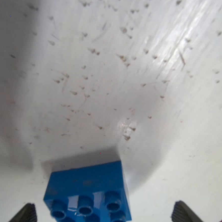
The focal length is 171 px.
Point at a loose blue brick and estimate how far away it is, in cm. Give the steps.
Location: (88, 188)
Endpoints: (47, 206), (126, 192)
Size in the image = sqrt((126 - 47)^2 + (206 - 192)^2) = 80 px
Actual size: about 4.7 cm
Distance = focal length * actual size / size in the image = 171 * 4.7 / 80 = 10.0 cm
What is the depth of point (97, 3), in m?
0.068
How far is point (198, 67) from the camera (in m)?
0.079
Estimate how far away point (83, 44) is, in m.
0.075
